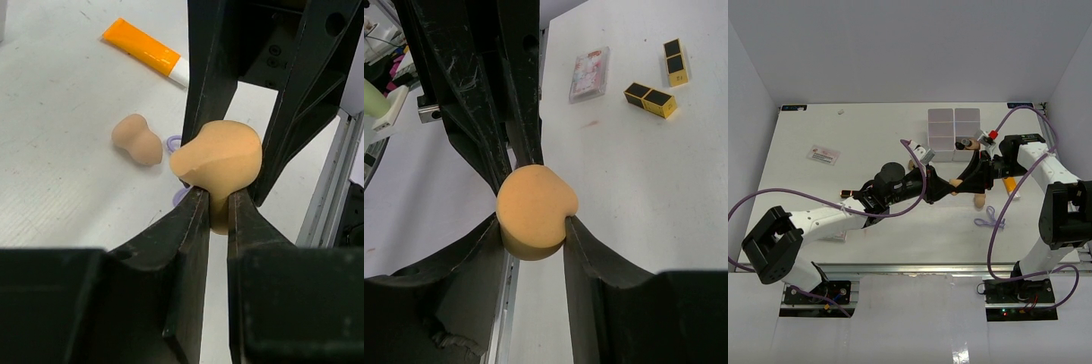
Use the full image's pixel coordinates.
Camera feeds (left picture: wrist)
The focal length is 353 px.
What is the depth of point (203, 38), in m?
0.148
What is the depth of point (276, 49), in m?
0.182
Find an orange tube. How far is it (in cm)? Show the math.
Pixel: (142, 46)
Edges: (143, 63), (156, 41)
Span in the image = √((156 - 143)² + (63 - 41)²) = 26 px
Actual span ≈ 3.2 cm
Depth = focal length · actual span / span in the image = 353 · 3.2 / 26 = 43.4 cm
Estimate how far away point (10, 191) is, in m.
0.296
